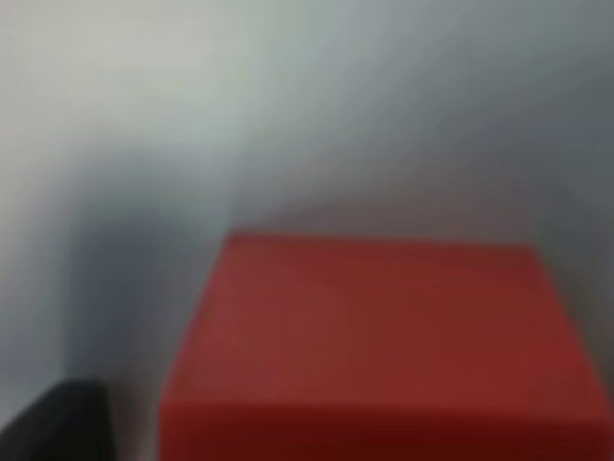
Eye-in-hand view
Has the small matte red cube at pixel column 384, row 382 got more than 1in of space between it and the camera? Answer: Yes
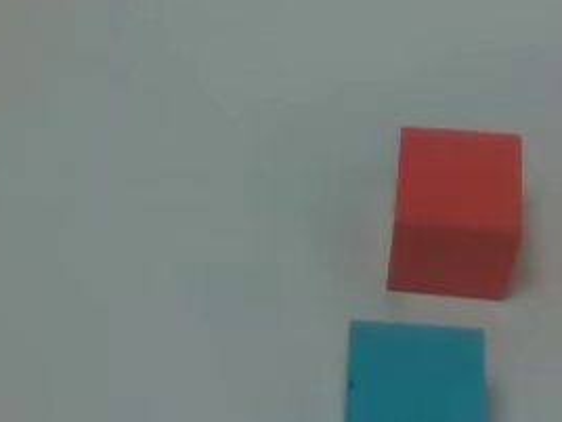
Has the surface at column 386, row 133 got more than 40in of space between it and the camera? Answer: No
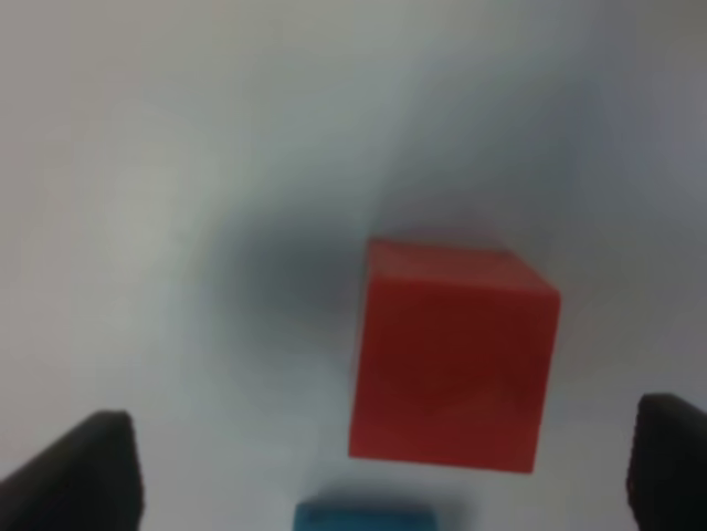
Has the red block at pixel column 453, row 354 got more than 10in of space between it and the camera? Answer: No
